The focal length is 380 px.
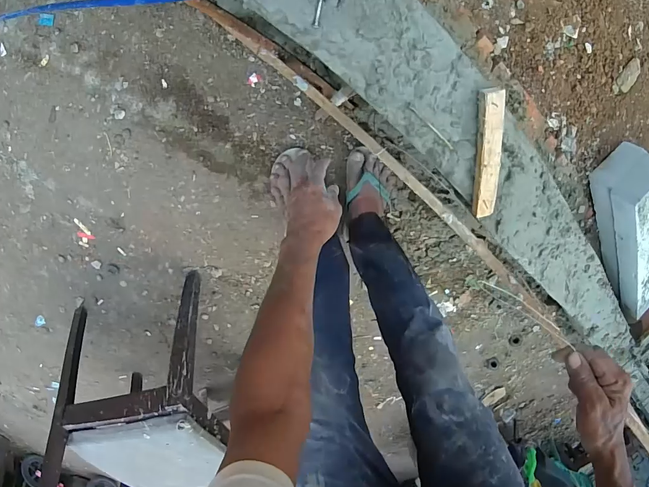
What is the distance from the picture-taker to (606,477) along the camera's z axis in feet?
0.885

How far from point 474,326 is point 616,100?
924 mm

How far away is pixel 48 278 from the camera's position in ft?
3.139

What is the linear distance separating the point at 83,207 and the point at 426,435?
3.048 feet

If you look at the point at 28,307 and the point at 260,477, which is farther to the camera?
the point at 28,307

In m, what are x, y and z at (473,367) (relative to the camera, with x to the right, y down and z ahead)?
(0.628, 0.534, 1.480)

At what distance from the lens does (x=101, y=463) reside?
78.1 cm

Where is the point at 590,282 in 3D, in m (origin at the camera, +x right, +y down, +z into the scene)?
(0.592, 0.091, 0.700)

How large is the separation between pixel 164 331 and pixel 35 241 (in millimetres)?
512

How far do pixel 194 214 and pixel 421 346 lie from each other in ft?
2.039

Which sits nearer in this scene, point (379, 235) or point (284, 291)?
point (284, 291)

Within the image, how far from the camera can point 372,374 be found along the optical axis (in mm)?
1414

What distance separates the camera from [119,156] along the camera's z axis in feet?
2.572

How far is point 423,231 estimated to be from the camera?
3.340 feet

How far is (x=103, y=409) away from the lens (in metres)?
0.730

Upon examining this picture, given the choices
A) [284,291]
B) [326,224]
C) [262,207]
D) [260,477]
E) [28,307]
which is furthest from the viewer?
[28,307]

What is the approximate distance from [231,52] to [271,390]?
25.62 inches

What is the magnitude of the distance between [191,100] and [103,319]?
2.560ft

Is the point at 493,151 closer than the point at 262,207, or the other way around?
the point at 493,151

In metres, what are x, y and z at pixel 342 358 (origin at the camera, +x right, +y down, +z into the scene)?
(0.026, 0.178, 0.572)

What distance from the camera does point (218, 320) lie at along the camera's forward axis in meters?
1.134

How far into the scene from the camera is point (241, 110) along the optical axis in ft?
2.538

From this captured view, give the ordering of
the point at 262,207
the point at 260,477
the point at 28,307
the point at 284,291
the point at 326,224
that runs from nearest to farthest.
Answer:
the point at 260,477
the point at 284,291
the point at 326,224
the point at 262,207
the point at 28,307
